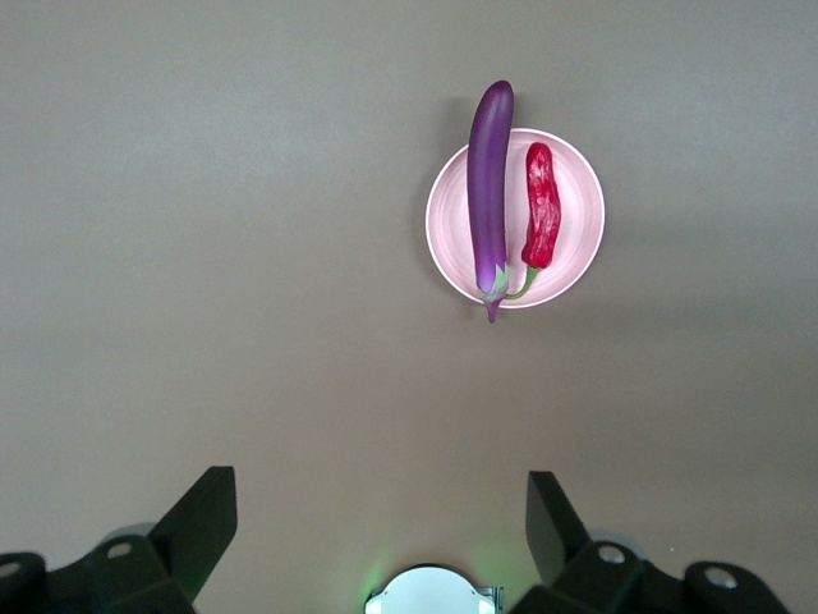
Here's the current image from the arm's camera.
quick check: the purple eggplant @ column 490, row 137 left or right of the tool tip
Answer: right
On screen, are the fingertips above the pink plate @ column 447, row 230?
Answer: no
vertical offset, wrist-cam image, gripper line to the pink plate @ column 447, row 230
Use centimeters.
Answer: 12.0 up
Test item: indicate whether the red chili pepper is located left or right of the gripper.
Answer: right
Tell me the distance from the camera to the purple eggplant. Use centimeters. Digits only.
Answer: 49.2
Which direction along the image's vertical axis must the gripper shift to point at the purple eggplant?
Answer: up
